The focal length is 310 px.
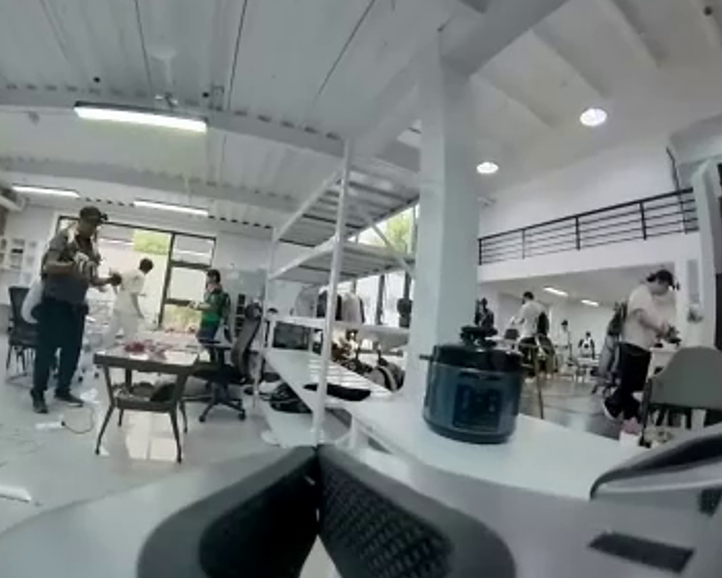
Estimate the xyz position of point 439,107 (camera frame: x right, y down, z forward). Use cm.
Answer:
(46.3, -101.5, 162.6)

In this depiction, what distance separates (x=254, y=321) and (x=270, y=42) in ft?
7.696

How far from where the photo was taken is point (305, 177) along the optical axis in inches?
157.21

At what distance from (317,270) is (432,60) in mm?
1703

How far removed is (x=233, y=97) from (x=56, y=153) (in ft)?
10.017

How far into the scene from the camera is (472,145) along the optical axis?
165.5 centimetres

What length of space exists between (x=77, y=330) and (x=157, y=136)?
2.325 meters

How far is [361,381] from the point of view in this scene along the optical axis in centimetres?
207.5

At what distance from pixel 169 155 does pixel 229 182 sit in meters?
0.983

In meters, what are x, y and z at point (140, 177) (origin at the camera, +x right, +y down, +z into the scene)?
(-3.166, -1.683, 3.717)

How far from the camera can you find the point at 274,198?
460.8 cm

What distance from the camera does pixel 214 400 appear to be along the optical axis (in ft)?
8.522

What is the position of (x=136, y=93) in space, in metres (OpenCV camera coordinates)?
(-1.975, -1.838, 2.117)

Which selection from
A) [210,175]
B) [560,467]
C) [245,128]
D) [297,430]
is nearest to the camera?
[560,467]

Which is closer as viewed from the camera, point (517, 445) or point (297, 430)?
point (517, 445)

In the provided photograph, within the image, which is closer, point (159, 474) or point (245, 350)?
point (159, 474)

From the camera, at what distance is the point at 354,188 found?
1894mm

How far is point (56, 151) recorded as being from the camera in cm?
281.4

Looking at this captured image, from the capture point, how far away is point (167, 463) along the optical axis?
1.520 m

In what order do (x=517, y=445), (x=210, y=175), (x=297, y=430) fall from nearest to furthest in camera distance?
(x=517, y=445)
(x=297, y=430)
(x=210, y=175)

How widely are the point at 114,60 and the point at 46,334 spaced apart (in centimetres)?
240.0

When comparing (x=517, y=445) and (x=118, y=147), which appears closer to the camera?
(x=517, y=445)

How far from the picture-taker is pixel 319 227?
2660mm
